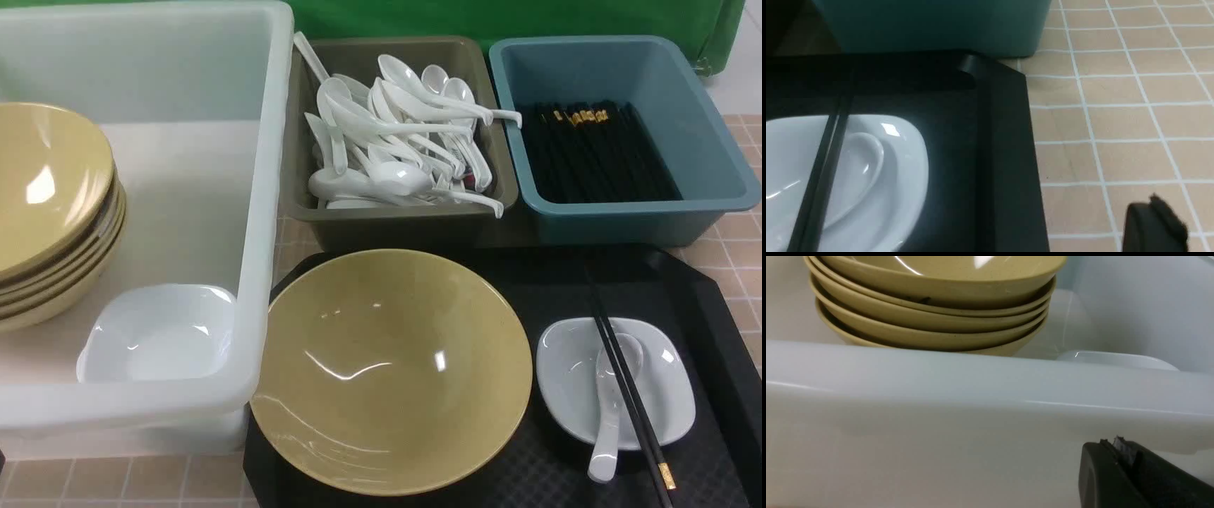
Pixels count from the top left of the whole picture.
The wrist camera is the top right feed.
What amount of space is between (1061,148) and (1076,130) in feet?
0.075

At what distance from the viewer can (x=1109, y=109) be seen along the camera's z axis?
0.368 meters

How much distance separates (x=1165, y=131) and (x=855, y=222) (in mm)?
219

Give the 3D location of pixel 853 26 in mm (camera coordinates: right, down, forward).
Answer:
(-110, -80, 393)

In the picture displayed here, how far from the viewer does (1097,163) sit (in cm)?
32.5

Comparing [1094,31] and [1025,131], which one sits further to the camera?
[1094,31]

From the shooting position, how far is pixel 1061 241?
0.279 m

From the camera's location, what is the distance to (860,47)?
1.365ft

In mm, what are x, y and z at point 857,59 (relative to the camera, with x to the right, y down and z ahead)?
(-111, -56, 412)

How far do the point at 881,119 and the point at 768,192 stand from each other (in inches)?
3.10

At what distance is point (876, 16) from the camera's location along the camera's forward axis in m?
0.383

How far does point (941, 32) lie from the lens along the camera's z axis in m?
0.401

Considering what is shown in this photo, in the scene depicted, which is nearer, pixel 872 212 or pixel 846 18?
pixel 872 212

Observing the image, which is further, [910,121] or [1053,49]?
[1053,49]

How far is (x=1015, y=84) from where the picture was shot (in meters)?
0.343

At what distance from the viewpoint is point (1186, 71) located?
0.400 m

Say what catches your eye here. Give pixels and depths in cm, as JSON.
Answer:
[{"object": "bare brown table", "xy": [1195, 96], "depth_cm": 37.4}, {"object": "black tray", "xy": [1003, 150], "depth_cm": 29.2}]

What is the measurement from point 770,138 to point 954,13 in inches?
6.37
